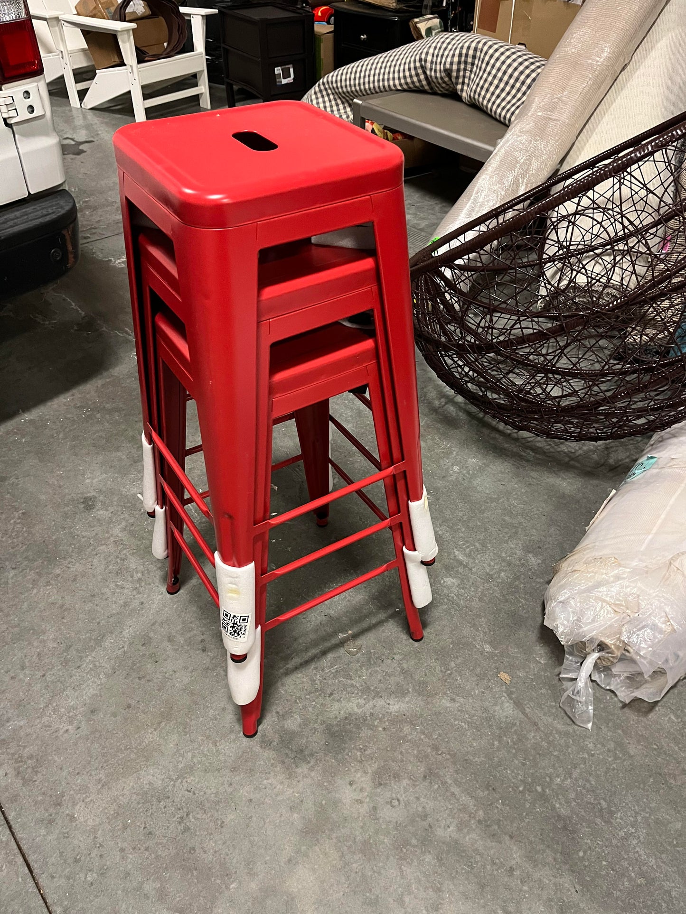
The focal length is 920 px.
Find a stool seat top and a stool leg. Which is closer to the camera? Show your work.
Stool seat top: at (256, 167), depth ≈ 125.5 cm
Stool leg: at (399, 330), depth ≈ 144.1 cm
Depths: 125.5 < 144.1
Answer: stool seat top
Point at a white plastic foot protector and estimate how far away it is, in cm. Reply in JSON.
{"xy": [236, 605], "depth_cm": 149.7}
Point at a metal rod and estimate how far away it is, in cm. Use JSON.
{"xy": [327, 499], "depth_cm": 158.1}
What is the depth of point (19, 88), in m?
2.180
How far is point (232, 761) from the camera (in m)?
1.685
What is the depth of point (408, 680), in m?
1.821
